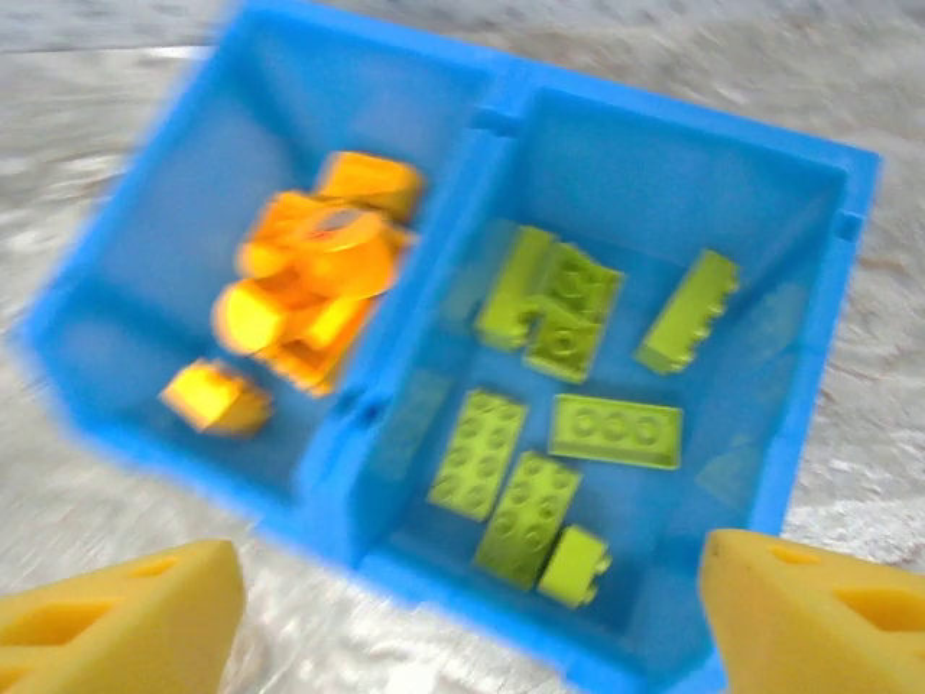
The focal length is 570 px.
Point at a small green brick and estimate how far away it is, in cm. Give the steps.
Position in the image: (593, 427)
Opposite edges: (554, 424), (679, 439)
Apparent size = sqrt((679 - 554)^2 + (439 - 424)^2) = 126 px
True size: about 6.4 cm
Distance = focal length * true size / apparent size = 570 * 6.4 / 126 = 29.0 cm
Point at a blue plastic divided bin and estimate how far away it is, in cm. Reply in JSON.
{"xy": [643, 180], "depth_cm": 27.6}
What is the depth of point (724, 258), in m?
0.297
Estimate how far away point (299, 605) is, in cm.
29.9
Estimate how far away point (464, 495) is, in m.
0.295
